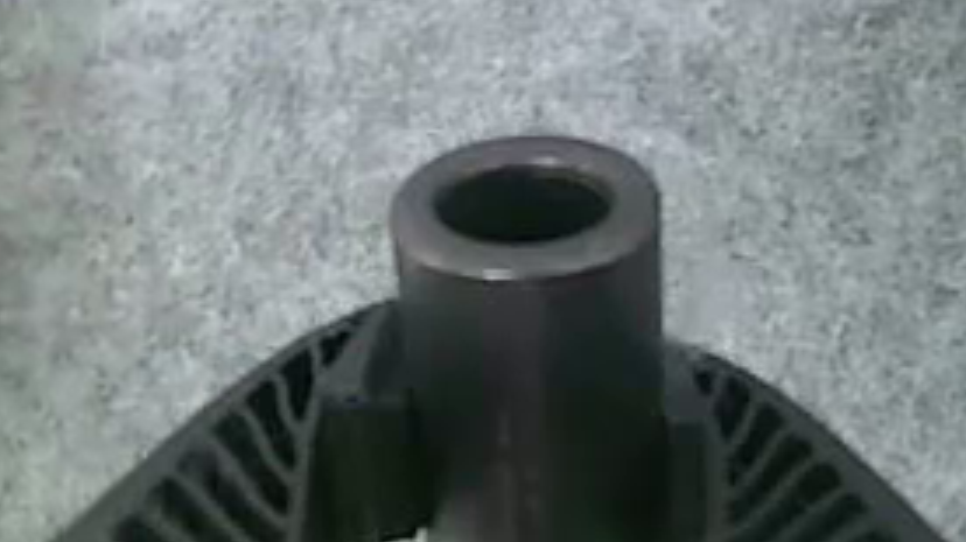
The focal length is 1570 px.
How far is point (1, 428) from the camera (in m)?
0.262
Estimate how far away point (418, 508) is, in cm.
12.1
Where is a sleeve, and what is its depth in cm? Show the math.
Location: (526, 316)
Edges: (423, 405), (664, 394)
Size in the image = √((664 − 423)² + (405 − 394)²) = 241 px
Actual size ≈ 1.8 cm
Distance from the camera = focal length × actual size / size in the image = 1570 × 1.8 / 241 = 11.7 cm
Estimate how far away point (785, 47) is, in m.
0.234
